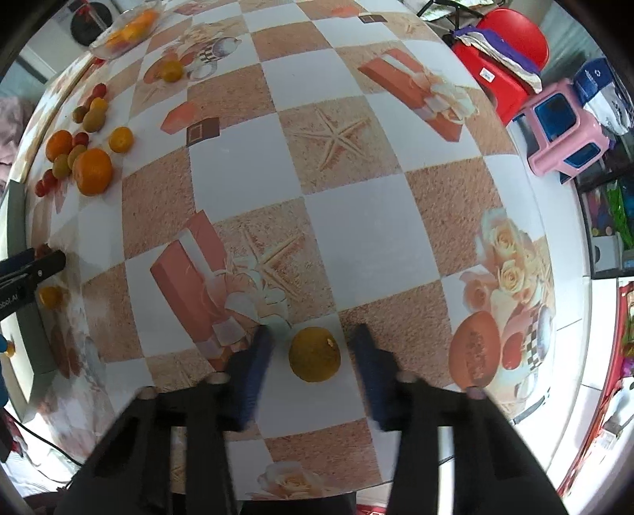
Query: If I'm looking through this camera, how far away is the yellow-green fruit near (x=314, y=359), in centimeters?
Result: 10.6cm.
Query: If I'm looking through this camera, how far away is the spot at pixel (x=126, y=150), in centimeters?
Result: 13.5cm.
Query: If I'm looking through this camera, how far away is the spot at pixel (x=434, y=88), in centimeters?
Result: 12.8cm.
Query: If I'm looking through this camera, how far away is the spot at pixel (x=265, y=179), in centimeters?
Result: 13.3cm.
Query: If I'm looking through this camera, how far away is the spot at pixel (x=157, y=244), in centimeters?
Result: 13.2cm.
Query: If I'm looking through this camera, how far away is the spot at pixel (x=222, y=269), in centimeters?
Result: 13.0cm.
